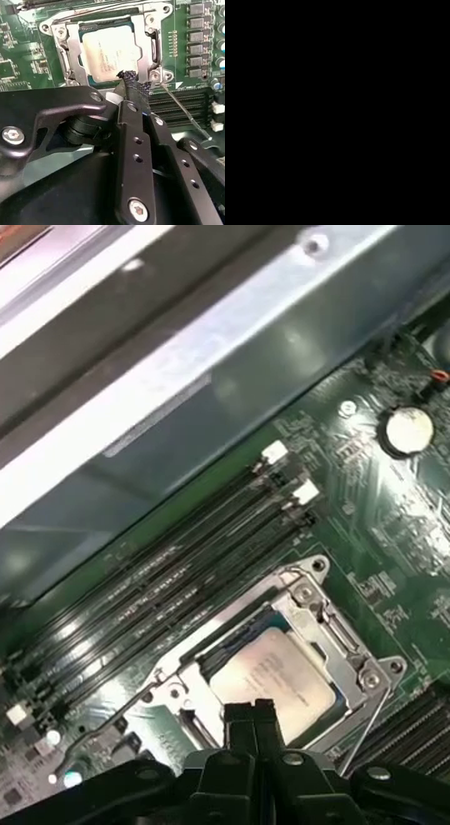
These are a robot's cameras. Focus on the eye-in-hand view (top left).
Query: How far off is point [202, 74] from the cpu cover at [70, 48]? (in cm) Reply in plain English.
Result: Around 11.4 centimetres, point to point.
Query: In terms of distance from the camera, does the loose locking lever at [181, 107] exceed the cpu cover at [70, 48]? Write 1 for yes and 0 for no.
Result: 1
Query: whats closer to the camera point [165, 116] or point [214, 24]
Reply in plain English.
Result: point [214, 24]
